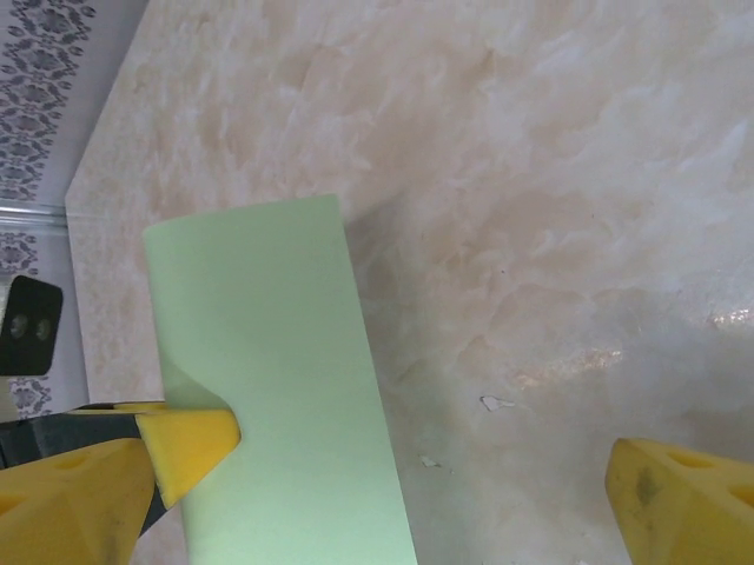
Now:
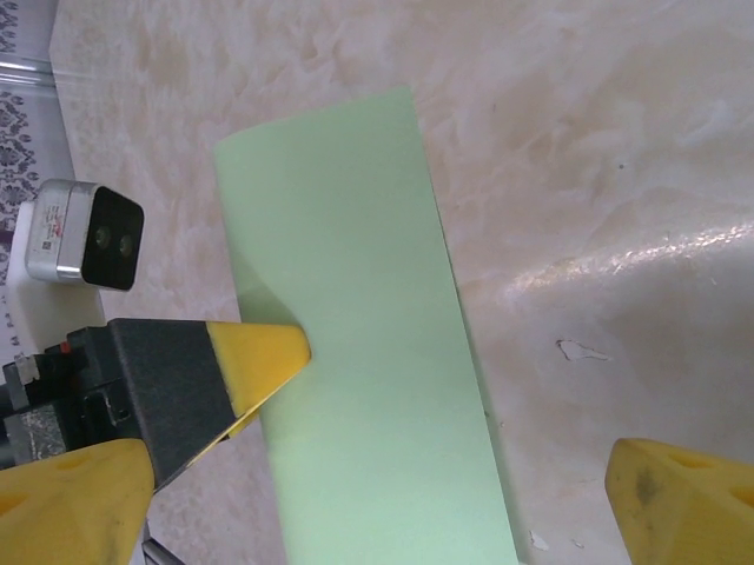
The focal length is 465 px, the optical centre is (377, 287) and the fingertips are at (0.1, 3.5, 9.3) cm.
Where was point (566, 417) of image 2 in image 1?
[494, 456]
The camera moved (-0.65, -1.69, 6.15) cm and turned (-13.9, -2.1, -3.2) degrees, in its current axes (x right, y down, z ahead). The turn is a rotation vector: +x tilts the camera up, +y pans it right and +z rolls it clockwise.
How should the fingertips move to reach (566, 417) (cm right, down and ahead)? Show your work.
Match in image 1: (494, 456)
Lens distortion: small
With the camera's turn undone = (494, 456) rotated by (13.9, 2.1, 3.2) degrees = (499, 344)
Shift in y = 344 − 417 = -73 px
Pixels from centre = 344 − 287 = 57 px
Depth = (focal length × move down − pixels from centre × move ahead) / shift = (465 × (-1.69) − 57 × 6.15) / (-73) = (-785.85 − 350.55) / (-73) = -1136.4 / (-73) = 15.6 cm
Right of the camera = (x − centre x) × depth / focal length = (566 − 377) × 15.6 / 465 = 6.3 cm
Down from the camera = (y − centre y) × depth / focal length = (417 − 287) × 15.6 / 465 = 4.4 cm
Offset = (right, down, depth) − fingertips = (6.3, 4.4, 15.6) − (0.1, 3.5, 9.3) = (6.2, 0.9, 6.3) cm
If I closed now, would that point be between the fingertips? no
